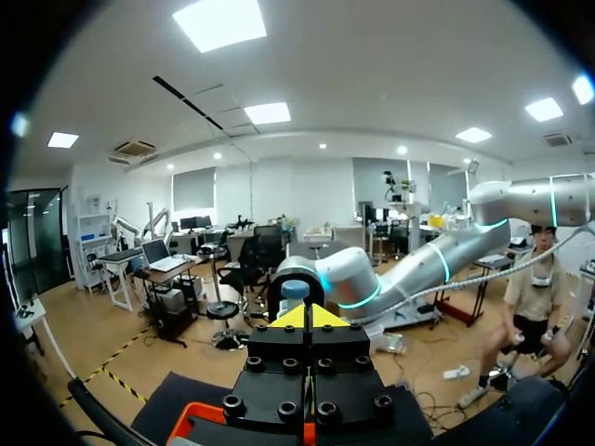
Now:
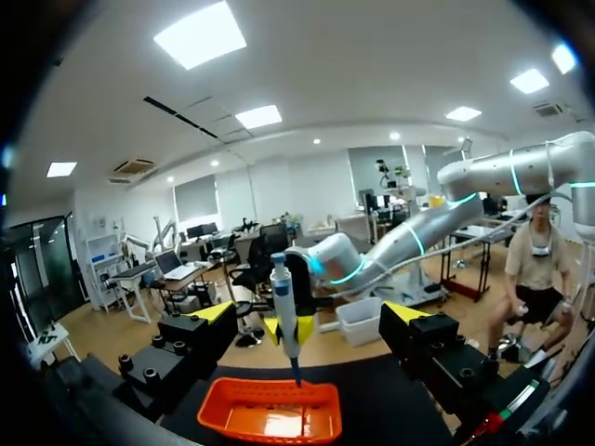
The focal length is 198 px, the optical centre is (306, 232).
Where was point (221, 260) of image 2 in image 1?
[211, 256]
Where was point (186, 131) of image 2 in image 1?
[192, 118]
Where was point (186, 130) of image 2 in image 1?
[192, 117]
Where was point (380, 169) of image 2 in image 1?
[387, 181]
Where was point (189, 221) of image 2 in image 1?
[183, 212]
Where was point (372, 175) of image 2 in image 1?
[373, 187]
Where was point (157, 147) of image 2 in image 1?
[160, 131]
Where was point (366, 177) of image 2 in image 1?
[367, 188]
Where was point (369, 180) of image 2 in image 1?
[369, 192]
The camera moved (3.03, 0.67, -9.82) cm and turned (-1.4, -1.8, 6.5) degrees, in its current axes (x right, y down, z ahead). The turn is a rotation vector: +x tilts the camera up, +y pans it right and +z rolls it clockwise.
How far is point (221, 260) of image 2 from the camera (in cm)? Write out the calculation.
Same point in image 1: (211, 256)
Lens distortion: too large to triangulate
Depth: about 216.3 cm
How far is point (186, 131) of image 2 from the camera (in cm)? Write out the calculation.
Same point in image 1: (192, 118)
Lens distortion: too large to triangulate
Depth: about 223.0 cm
